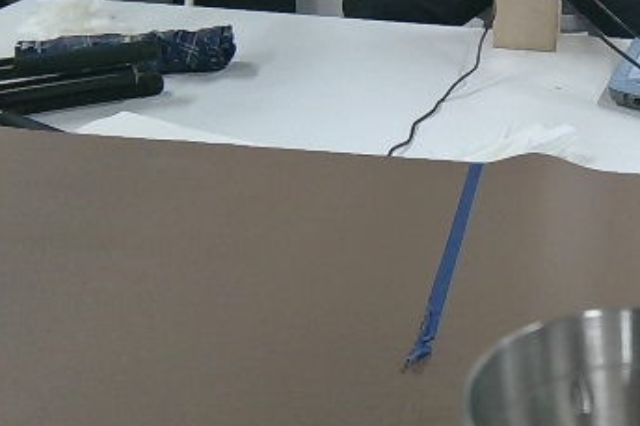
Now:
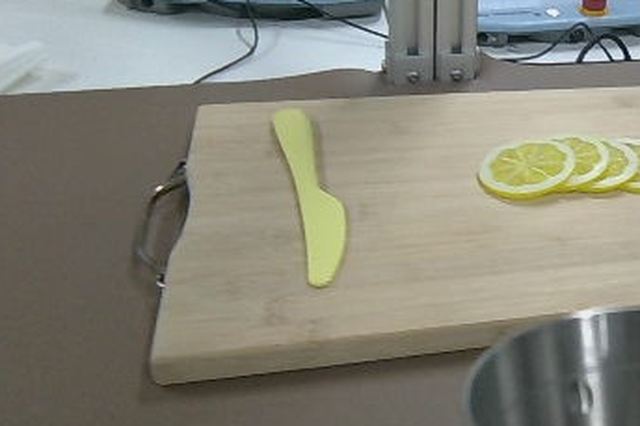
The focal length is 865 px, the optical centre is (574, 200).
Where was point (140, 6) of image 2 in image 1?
[630, 103]
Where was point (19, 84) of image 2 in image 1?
hidden
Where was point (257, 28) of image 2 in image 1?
out of view
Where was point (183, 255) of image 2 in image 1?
out of view
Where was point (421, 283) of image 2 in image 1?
out of view
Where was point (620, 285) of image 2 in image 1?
out of view
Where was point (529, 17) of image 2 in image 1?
out of view
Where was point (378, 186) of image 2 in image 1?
out of view
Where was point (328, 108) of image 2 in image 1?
out of view
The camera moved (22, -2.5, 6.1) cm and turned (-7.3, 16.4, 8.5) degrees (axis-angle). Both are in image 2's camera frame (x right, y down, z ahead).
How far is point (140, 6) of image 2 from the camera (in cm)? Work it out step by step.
Match in image 1: (630, 103)
Lens distortion: small
With the camera's turn undone = (630, 103) rotated by (7.3, -16.4, -8.5) degrees = (354, -4)
Disparity in x = 354 - 140 = 214 px
Pixels from centre = 354 - 574 = -220 px
Depth = (focal length * move right - pixels from centre * move ahead) / disparity = (865 * 22 - (-220) * 6.1) / 214 = (19030 - (-1342)) / 214 = 20372 / 214 = 95.2 cm
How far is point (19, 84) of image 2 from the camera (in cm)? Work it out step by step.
Match in image 1: hidden, so can't triangulate
Depth by eye ≈ 80.7 cm
